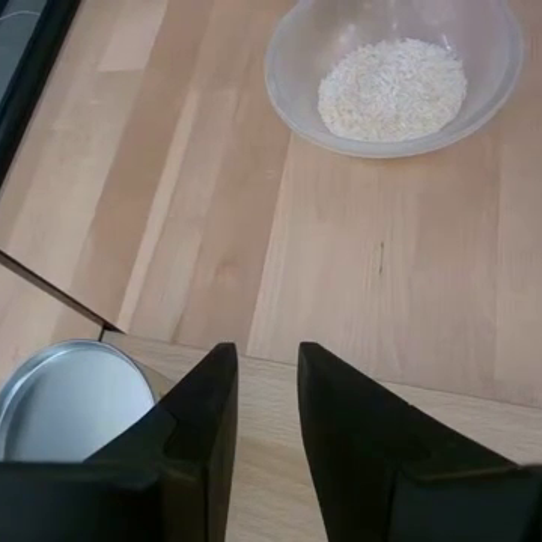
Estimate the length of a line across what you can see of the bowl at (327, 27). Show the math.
Physical size: about 15.2 cm
Edge pixels: (265, 79), (517, 79)
Size in pixels = 517 - 265 = 252 px
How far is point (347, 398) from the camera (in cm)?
7.7
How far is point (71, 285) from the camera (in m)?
0.36
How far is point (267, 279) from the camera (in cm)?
32.4
